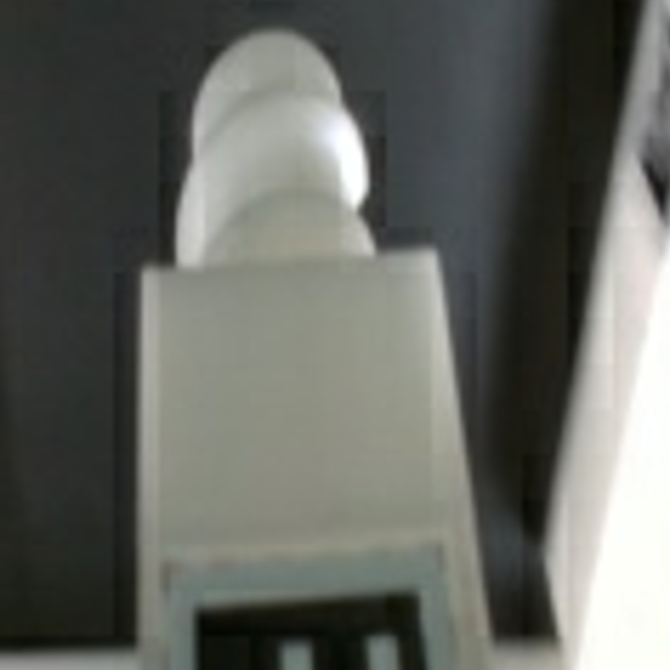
distance camera pixel (x=502, y=354)
Roughly is fine.
=> 222 mm.
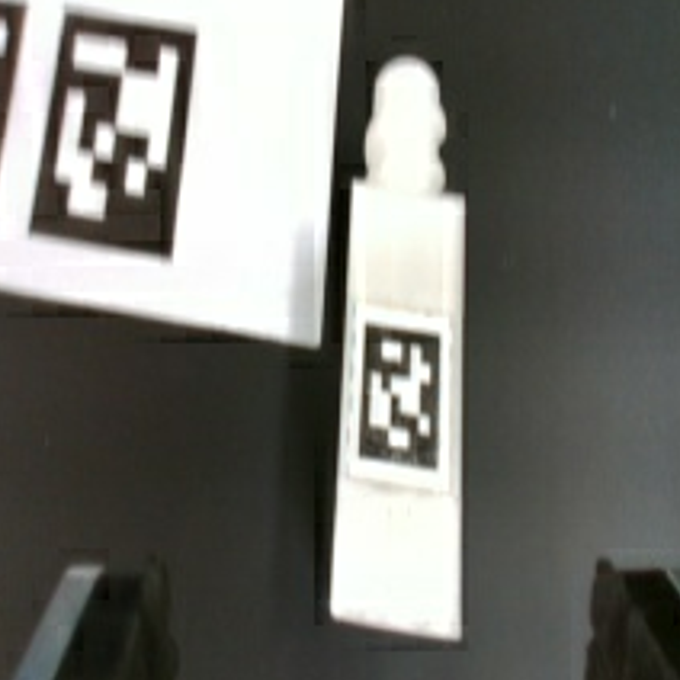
distance camera pixel (x=296, y=447)
Roughly is fine.
=> 154 mm.
